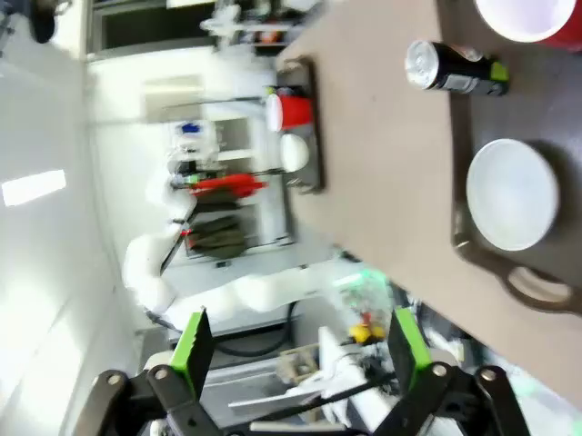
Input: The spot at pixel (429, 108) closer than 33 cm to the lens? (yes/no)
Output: No
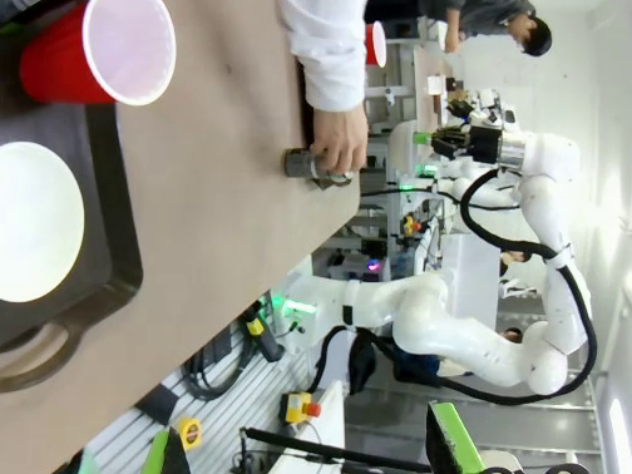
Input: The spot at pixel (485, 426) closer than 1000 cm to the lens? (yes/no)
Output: Yes
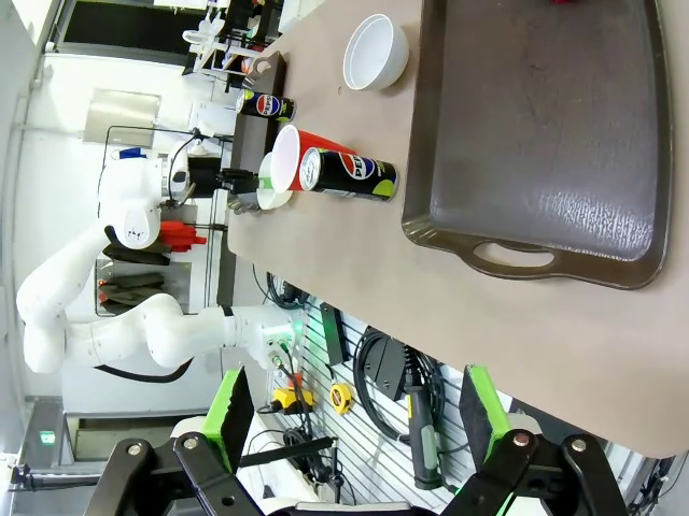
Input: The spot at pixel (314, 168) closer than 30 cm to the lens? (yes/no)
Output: No
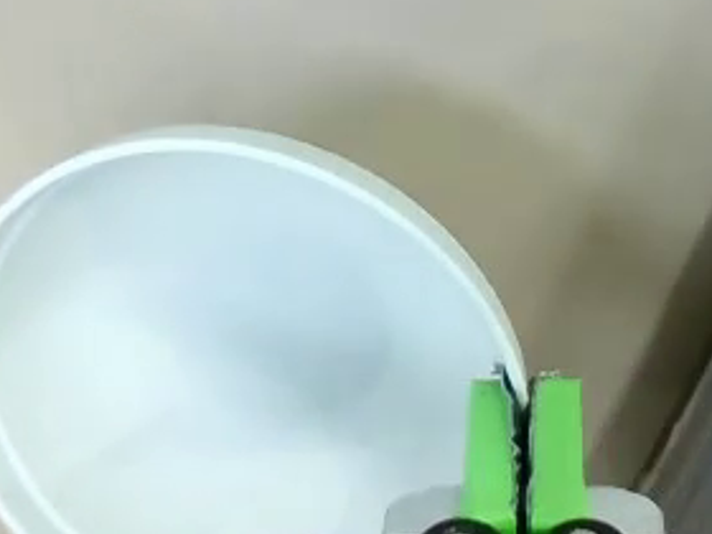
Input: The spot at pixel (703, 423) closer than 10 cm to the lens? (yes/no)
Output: No
